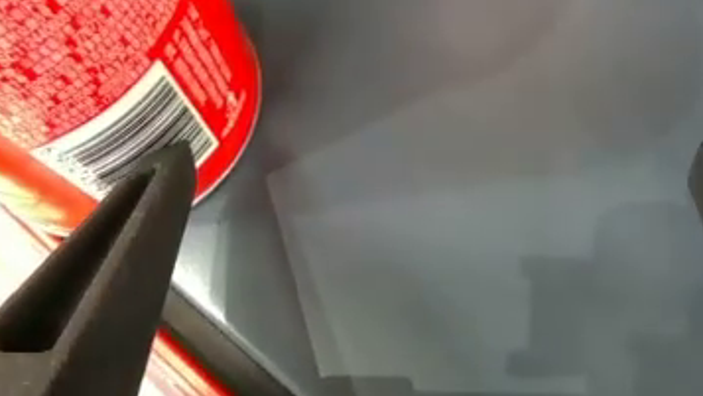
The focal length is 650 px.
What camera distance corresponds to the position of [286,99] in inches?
5.93

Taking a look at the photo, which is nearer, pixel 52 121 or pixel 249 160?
pixel 52 121

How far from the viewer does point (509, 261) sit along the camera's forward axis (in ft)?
0.440

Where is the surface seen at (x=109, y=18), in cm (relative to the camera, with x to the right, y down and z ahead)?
(-3.5, -2.6, 9.6)

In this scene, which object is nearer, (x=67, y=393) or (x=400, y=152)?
(x=67, y=393)

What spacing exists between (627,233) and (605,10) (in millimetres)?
57

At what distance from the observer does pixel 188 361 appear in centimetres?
13.4

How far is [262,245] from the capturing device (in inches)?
5.44

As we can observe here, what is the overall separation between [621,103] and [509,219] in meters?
0.040

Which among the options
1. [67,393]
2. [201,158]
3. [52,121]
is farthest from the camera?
[201,158]

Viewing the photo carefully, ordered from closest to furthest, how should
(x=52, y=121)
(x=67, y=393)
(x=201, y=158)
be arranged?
(x=67, y=393) < (x=52, y=121) < (x=201, y=158)

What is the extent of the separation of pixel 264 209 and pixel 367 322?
0.033 m

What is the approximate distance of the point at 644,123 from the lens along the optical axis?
14.3 centimetres

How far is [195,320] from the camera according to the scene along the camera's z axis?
13.6 cm

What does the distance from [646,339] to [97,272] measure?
102mm

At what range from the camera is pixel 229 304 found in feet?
0.442

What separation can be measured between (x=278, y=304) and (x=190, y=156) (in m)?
0.035

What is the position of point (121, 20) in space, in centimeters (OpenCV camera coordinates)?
(-3.4, -2.6, 9.7)

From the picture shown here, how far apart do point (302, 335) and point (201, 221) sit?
33mm

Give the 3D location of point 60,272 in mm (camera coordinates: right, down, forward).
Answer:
(-41, 11, 93)

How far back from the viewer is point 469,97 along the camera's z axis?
5.83 inches

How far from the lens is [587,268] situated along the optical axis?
13.2cm
